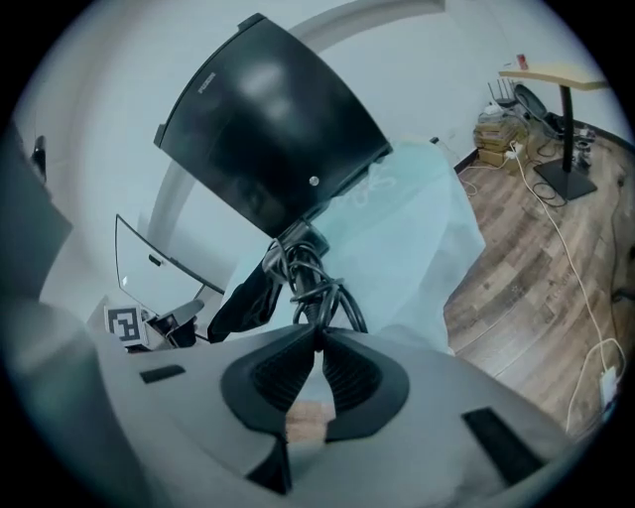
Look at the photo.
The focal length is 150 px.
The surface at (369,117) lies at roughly 258 millimetres from the camera.
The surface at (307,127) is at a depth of 260 millimetres.
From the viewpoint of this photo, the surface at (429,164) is 202 millimetres away.
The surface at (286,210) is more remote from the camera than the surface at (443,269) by 242 millimetres.
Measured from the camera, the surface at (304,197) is 353 millimetres away.
